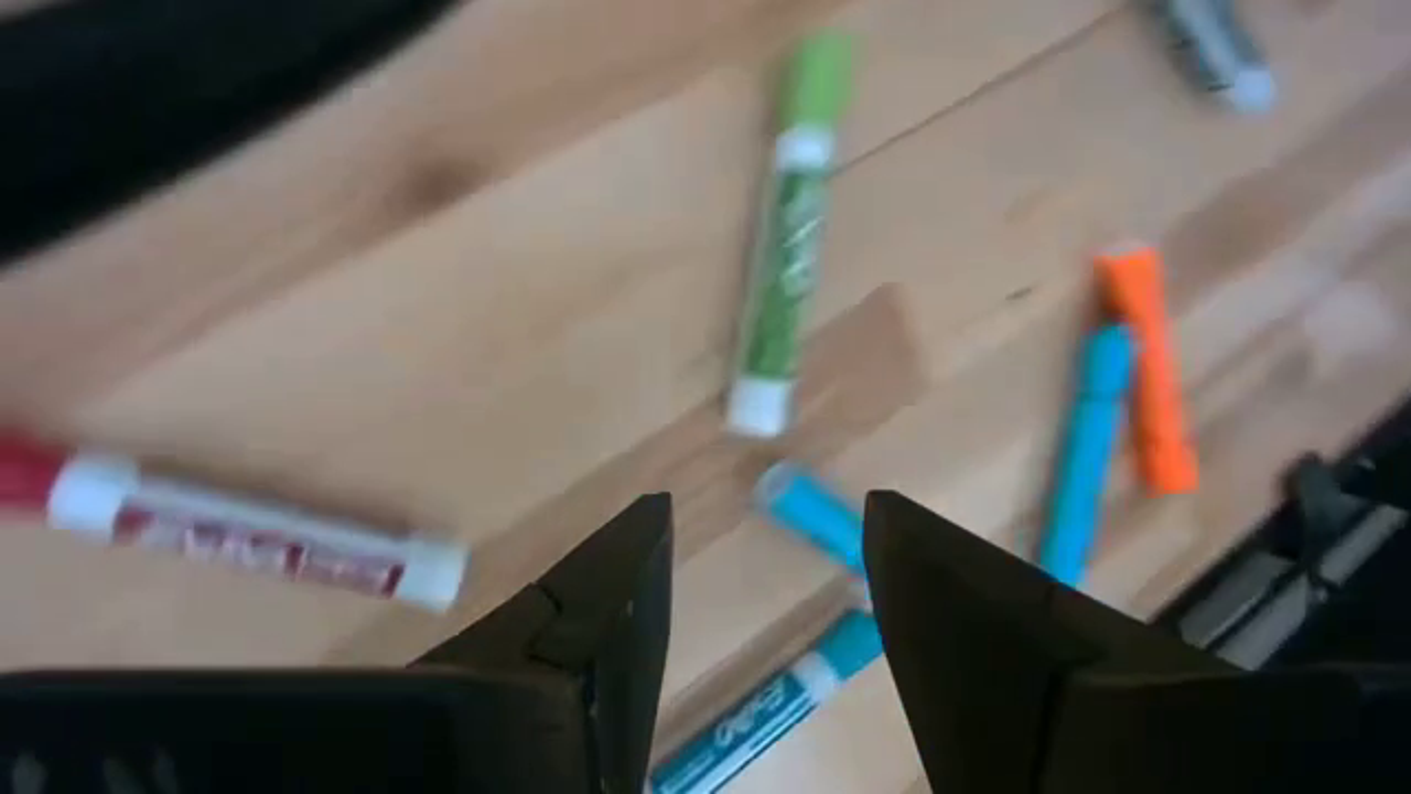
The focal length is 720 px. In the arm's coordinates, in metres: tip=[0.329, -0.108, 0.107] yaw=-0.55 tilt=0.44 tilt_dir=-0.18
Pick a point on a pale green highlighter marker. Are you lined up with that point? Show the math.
Pale green highlighter marker: at (821, 67)
Spot straight below the gripper: (586, 399)
Gap right in the picture ≈ 0.068 m
Gap up in the picture ≈ 0.096 m
Picture right, in the arm's axes = (cos(yaw), sin(yaw)) = (cos(-0.55), sin(-0.55)) = (0.853, -0.523)
Picture up, in the arm's axes = (-sin(yaw), cos(yaw)) = (0.523, 0.853)
Move = gap right × picture right + gap up × picture up = 0.068 × (0.853, -0.523) + 0.096 × (0.523, 0.853) = (0.108, 0.046) m
Target = tip + move = (0.329, -0.108) + (0.108, 0.046) = (0.437, -0.062) m
Distance to move = √(0.108² + 0.046²) = 0.117 m
Lined up (within 0.02 m)? 0.117 ≥ 0.02, so no
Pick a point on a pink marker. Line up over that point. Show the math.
Pink marker: at (100, 499)
Spot straight below the gripper: (586, 399)
Gap right in the picture ≈ -0.116 m
Gap up in the picture ≈ -0.011 m
Picture right, in the arm's axes = (cos(yaw), sin(yaw)) = (cos(-0.55), sin(-0.55)) = (0.853, -0.523)
Picture up, in the arm's axes = (-sin(yaw), cos(yaw)) = (0.523, 0.853)
Move = gap right × picture right + gap up × picture up = -0.116 × (0.853, -0.523) + (-0.011) × (0.523, 0.853) = (-0.105, 0.051) m
Target = tip + move = (0.329, -0.108) + (-0.105, 0.051) = (0.224, -0.057) m
Distance to move = √((-0.105)² + 0.051²) = 0.117 m
Lined up already (within 0.02 m)? 0.117 ≥ 0.02, so no
